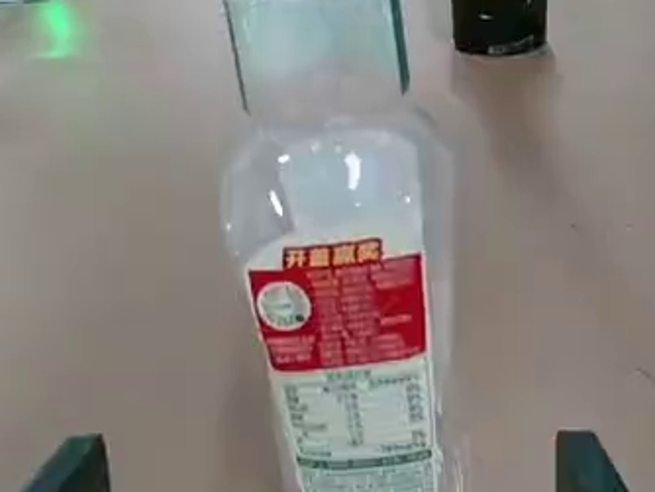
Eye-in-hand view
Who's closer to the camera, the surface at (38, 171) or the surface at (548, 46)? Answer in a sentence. Of the surface at (38, 171) and the surface at (548, 46), nearest the camera position is the surface at (38, 171).
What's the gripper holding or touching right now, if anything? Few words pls nothing, jaws look empty
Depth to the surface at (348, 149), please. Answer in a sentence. Seen from the camera, the surface at (348, 149) lies at a depth of 16.9 cm.
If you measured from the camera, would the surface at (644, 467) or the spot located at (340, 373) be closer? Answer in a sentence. When the surface at (644, 467) and the spot located at (340, 373) are compared by distance to the camera, the closer is the spot located at (340, 373).
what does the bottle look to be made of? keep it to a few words clear plastic, by the look
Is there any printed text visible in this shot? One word Yes
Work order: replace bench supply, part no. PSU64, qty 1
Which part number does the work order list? The work order lists part number PSU64.
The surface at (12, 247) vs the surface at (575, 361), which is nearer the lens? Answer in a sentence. Comparing how far the surface at (12, 247) and the surface at (575, 361) are from the camera, the nearer is the surface at (575, 361).
